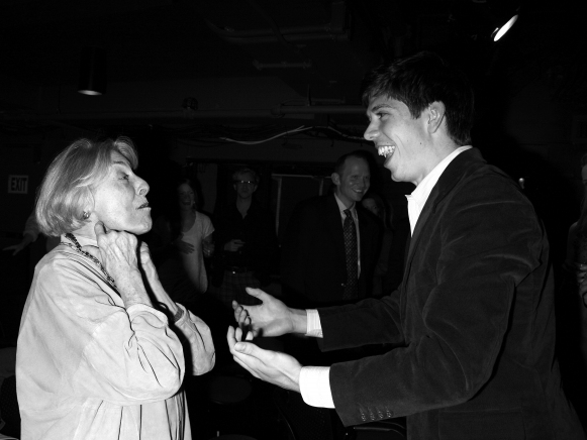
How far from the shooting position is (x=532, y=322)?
106cm

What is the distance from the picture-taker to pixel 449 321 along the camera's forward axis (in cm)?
90

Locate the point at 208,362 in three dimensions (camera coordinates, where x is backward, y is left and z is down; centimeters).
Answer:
(-147, 30, 50)

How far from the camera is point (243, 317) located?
58.4 inches

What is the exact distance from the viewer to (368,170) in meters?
3.49

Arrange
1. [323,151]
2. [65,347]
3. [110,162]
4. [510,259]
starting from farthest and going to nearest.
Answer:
[323,151] > [110,162] > [65,347] > [510,259]

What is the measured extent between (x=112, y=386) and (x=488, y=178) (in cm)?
108

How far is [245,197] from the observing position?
457 cm

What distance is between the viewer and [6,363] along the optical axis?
2429 mm

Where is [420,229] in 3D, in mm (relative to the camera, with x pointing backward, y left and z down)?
(-1187, -360, 27)

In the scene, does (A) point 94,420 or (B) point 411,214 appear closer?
(A) point 94,420

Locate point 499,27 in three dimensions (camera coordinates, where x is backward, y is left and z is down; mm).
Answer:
(-2601, -1276, -1192)

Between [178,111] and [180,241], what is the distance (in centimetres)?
231

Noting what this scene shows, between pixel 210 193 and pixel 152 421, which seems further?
pixel 210 193

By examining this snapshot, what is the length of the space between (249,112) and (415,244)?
4421mm

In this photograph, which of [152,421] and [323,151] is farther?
[323,151]

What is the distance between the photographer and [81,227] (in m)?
1.37

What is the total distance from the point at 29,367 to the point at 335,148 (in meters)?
5.22

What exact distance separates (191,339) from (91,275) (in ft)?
1.35

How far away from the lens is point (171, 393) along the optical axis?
110 centimetres

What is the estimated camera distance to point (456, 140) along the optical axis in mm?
1330

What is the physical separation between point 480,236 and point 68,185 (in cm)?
123

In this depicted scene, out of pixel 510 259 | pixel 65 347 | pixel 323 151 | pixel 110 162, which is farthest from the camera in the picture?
pixel 323 151
